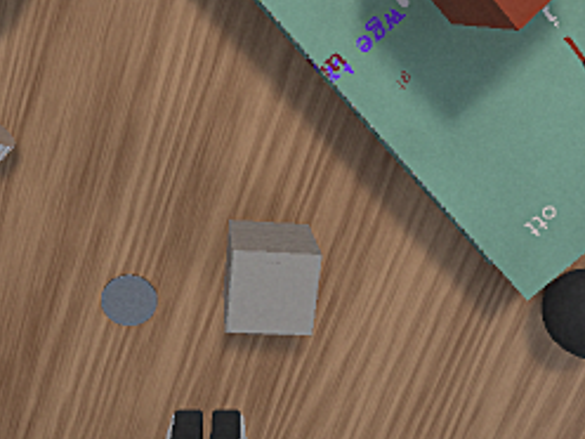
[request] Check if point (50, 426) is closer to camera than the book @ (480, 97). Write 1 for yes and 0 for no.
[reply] 0
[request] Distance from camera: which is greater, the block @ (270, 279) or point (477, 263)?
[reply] point (477, 263)
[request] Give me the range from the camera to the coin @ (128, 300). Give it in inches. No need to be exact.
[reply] approximately 11 in
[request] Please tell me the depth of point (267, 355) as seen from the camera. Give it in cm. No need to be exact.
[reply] approximately 29 cm
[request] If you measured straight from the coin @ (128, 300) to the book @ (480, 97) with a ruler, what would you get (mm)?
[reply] approximately 170 mm
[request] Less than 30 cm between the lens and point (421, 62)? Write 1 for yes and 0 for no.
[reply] 1
